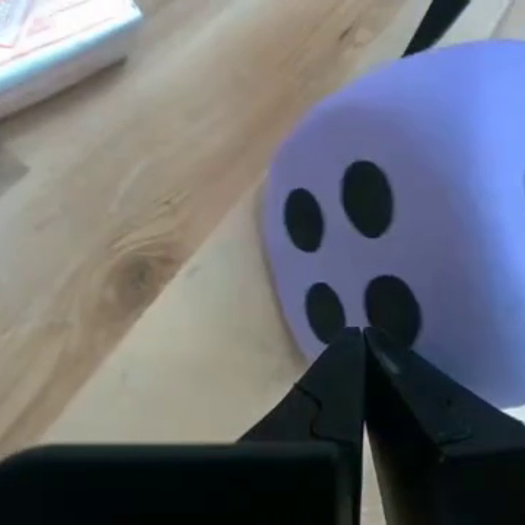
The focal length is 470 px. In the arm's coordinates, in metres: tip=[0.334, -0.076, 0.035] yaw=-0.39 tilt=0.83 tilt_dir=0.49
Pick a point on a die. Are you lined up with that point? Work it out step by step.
Die: at (467, 263)
Where the gripper would land if it went straight down: (275, 359)
Gap right in the picture: about 0.002 m
Gap up in the picture: about 0.015 m
Picture right, in the arm's axes = (cos(yaw), sin(yaw)) = (cos(-0.39), sin(-0.39)) = (0.925, -0.380)
Picture up, in the arm's axes = (-sin(yaw), cos(yaw)) = (0.380, 0.925)
Move = gap right * picture right + gap up * picture up = 0.002 * (0.925, -0.380) + 0.015 * (0.380, 0.925) = (0.008, 0.013) m
Target = tip + move = (0.334, -0.076) + (0.008, 0.013) = (0.342, -0.063) m
Distance to move = sqrt(0.008^2 + 0.013^2) = 0.015 m
Lined up (within 0.02 m)? 0.015 < 0.02, so yes
